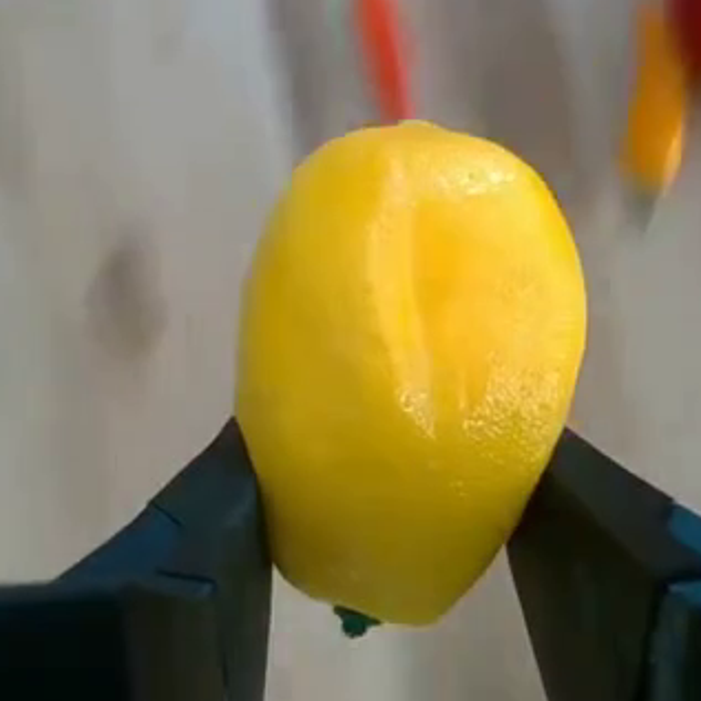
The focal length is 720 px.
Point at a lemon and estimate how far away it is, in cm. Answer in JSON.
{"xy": [412, 323], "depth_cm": 7.8}
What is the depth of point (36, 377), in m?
0.246
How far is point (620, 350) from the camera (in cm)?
22.0
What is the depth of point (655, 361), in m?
0.219
